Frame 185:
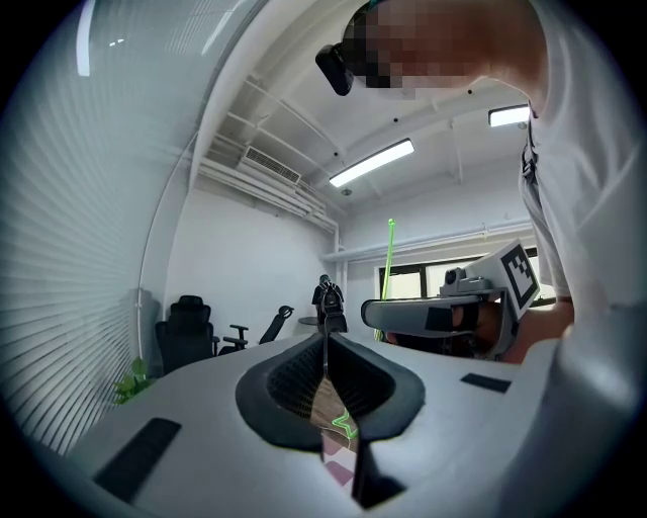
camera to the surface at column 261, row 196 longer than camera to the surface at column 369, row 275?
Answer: No.
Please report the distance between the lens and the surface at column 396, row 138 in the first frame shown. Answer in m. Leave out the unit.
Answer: 1.58
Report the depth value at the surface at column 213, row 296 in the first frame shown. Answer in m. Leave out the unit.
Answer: 1.80
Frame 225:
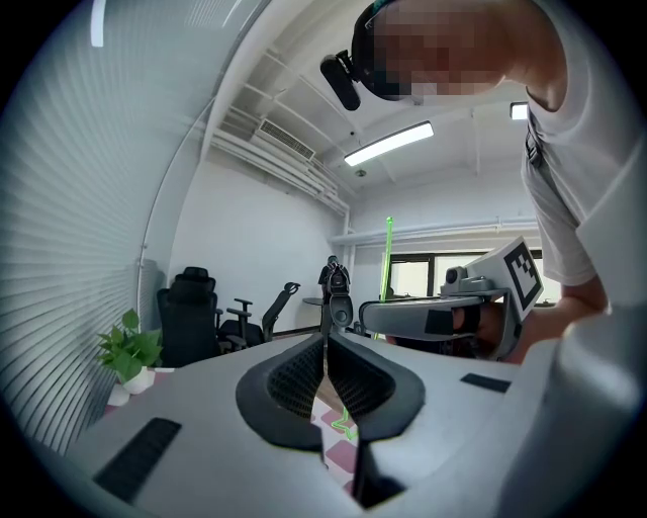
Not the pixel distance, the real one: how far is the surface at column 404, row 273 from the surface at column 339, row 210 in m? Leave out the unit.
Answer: 1.92
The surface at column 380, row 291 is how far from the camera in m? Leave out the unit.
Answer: 2.88
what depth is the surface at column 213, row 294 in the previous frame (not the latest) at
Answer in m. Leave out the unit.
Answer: 1.80
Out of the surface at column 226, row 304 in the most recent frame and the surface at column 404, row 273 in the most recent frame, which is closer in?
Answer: surface at column 226, row 304 in the most recent frame
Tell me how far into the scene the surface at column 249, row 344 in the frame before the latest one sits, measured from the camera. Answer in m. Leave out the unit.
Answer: 2.01
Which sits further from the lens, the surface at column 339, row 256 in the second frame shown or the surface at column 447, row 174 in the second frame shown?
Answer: surface at column 339, row 256 in the second frame shown
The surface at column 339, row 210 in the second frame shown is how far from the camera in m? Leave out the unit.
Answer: 3.26
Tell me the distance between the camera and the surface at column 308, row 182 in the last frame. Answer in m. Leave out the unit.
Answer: 2.48
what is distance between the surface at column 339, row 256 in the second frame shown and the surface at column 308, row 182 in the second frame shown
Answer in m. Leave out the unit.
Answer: 1.80
